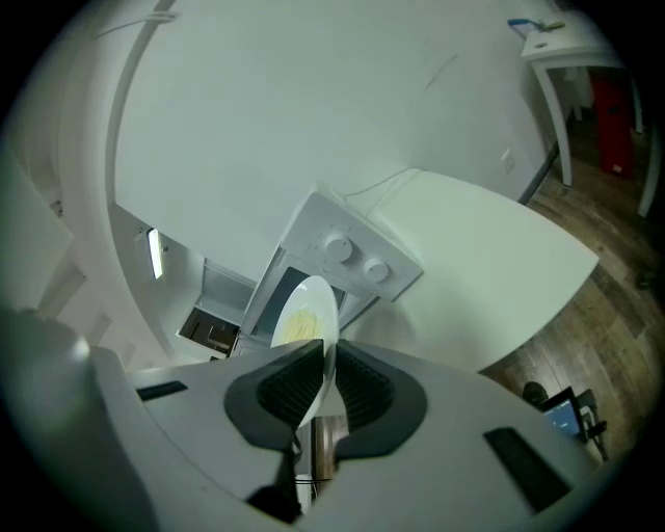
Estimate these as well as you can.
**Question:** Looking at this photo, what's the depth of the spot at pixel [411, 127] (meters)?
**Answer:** 0.426 meters

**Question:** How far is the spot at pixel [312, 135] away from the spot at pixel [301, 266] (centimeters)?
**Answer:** 47.9 centimeters

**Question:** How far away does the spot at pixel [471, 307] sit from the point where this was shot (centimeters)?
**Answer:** 19.3 centimeters

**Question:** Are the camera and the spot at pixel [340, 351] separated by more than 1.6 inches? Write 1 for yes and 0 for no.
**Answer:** 1

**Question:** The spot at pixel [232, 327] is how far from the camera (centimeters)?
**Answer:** 398.8 centimeters

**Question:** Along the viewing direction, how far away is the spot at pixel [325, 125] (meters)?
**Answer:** 0.431 meters

